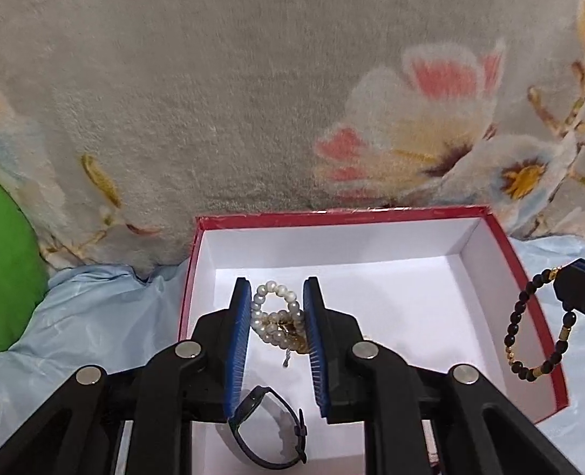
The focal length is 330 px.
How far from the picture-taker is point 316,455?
256 mm

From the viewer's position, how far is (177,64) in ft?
0.717

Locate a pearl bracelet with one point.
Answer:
(276, 317)

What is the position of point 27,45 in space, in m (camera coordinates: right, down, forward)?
(-0.224, -0.155, 0.176)

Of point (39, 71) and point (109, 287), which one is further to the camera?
point (109, 287)

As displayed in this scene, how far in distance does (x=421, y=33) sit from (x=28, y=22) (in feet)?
1.046

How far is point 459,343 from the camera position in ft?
1.072

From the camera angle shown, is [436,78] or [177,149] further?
[177,149]

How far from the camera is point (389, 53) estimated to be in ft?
0.713

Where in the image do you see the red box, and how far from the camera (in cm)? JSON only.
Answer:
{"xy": [538, 325], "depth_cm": 25.2}

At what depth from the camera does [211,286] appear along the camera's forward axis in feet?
1.151

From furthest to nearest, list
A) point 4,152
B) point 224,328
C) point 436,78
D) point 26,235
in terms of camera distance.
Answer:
1. point 26,235
2. point 4,152
3. point 436,78
4. point 224,328

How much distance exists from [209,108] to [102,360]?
10.82 inches

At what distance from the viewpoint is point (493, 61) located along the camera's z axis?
217 millimetres

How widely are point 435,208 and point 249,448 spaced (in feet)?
0.988

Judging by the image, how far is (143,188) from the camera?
0.308m

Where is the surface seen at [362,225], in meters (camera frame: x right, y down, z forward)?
(0.073, -0.012, 0.341)

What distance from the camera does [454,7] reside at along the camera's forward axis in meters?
0.183

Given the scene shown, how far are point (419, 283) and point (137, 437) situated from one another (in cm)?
37.4
